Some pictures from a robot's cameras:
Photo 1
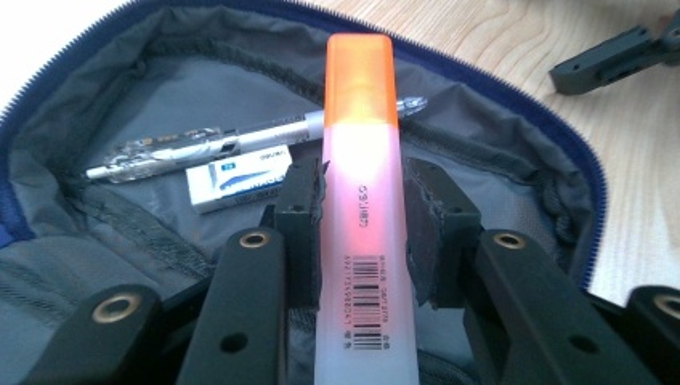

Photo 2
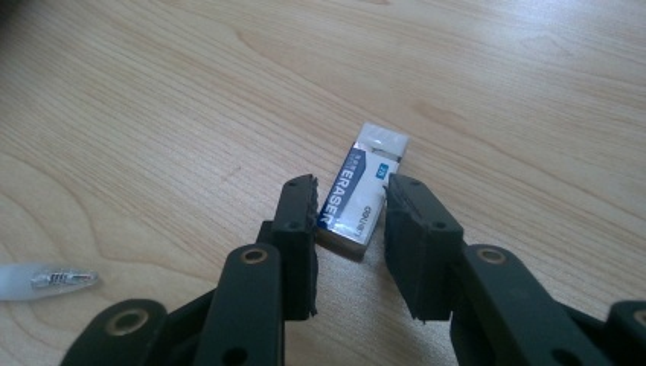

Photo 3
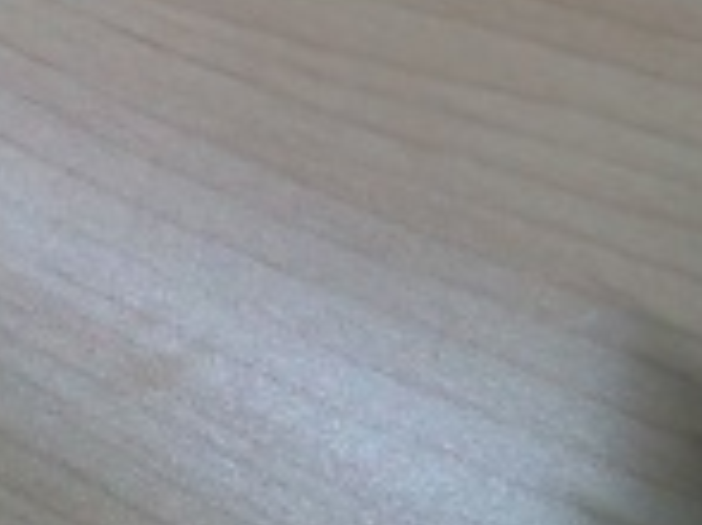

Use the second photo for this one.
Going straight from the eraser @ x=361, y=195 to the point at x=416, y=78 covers 0.072 metres.
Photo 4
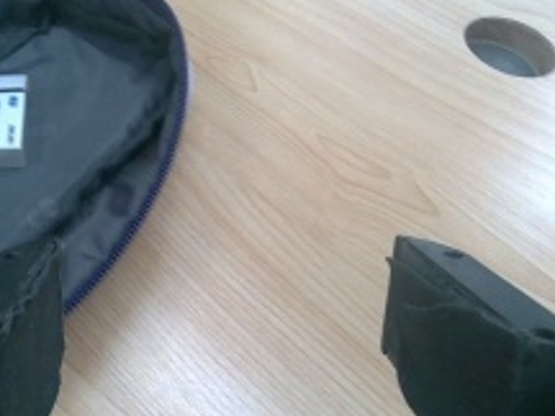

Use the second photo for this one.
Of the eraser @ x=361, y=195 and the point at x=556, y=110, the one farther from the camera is the point at x=556, y=110.
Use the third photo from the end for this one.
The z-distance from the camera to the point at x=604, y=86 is 0.136 metres.
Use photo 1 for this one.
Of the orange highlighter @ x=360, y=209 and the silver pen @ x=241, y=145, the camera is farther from the silver pen.
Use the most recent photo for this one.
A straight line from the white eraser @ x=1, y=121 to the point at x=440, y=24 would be 0.240 metres long.
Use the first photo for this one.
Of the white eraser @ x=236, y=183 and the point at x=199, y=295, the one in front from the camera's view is the point at x=199, y=295.
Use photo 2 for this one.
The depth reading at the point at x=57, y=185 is 0.125 metres.
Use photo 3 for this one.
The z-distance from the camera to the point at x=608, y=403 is 0.107 metres.
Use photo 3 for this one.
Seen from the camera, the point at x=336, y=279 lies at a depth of 0.107 metres.
